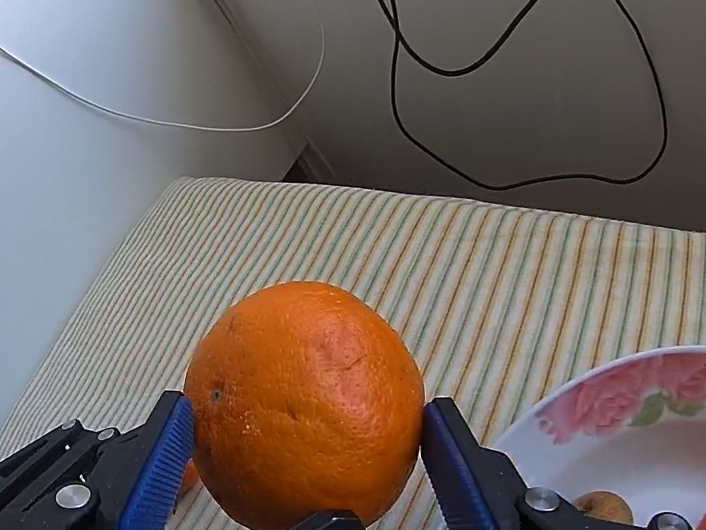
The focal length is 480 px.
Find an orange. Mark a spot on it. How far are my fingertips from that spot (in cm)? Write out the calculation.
Where the fingertips would meet: at (306, 415), depth ≈ 12.9 cm
Orange: at (305, 390), depth ≈ 9.6 cm
Ahead = object depth - fingertip depth = 9.6 - 12.9 = -3.3 cm
Right of the fingertips ≈ -0.1 cm
Down from the fingertips ≈ -1.5 cm
Distance = √(ahead² + right² + down²) = √((-3.3)² + (-0.1)² + (-1.5)²) = 3.6 cm
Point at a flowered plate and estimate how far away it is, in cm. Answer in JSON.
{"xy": [662, 428], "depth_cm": 12.9}
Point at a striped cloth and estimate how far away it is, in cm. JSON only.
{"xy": [502, 302], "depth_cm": 21.0}
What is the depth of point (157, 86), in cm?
42.6
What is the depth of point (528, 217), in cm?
22.9
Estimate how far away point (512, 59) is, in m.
0.335
